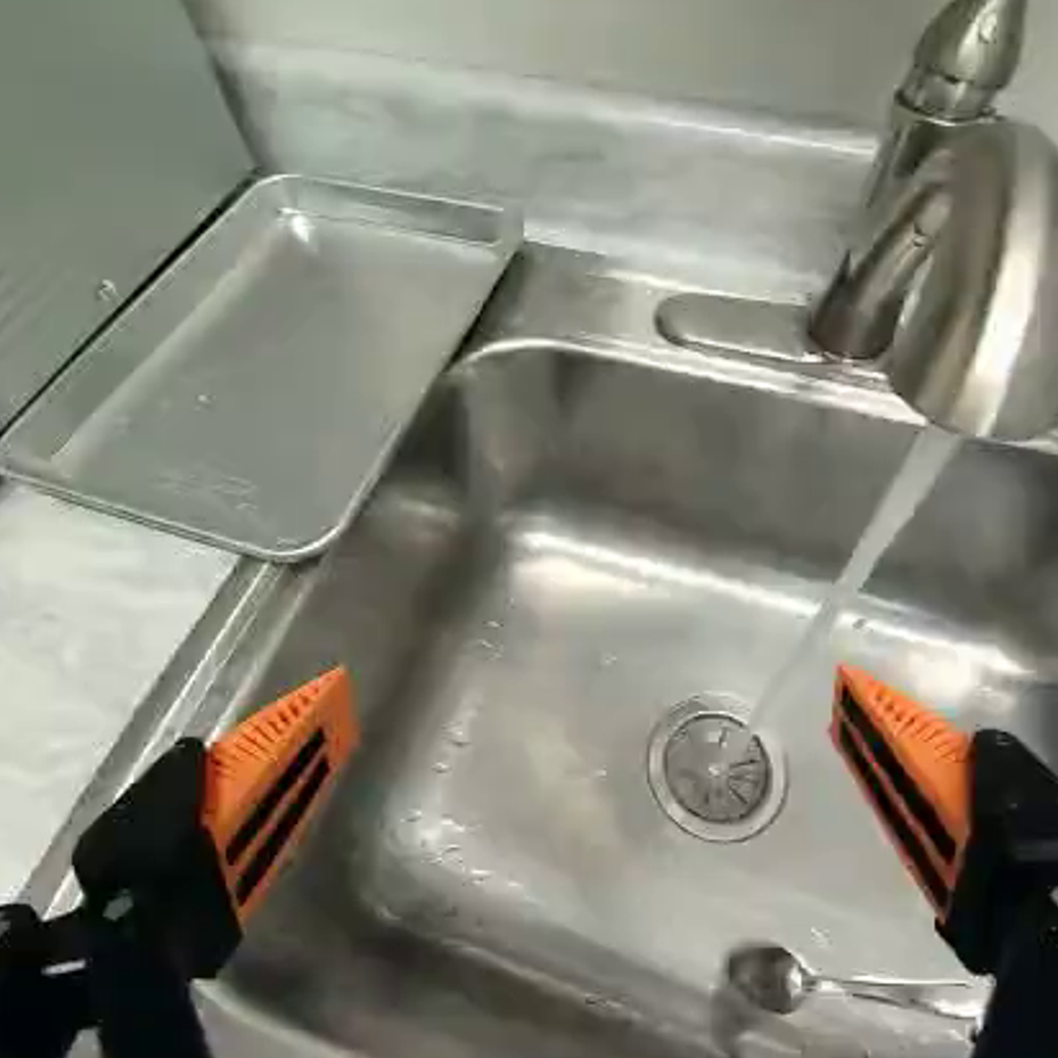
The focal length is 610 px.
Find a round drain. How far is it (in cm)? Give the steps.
Pixel: (715, 771)
Opposite edges: (662, 808), (762, 735)
Span in the image = sqrt((762 - 662)^2 + (808 - 735)^2) = 124 px
Physical span: about 10.1 cm
Distance = focal length * physical span / span in the image = 610 * 10.1 / 124 = 49.7 cm
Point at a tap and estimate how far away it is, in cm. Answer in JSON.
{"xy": [971, 219], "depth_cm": 18.4}
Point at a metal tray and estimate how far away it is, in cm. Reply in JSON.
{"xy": [237, 412], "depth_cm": 40.8}
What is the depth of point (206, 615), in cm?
33.7
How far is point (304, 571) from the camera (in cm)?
35.2
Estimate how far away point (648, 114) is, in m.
0.421
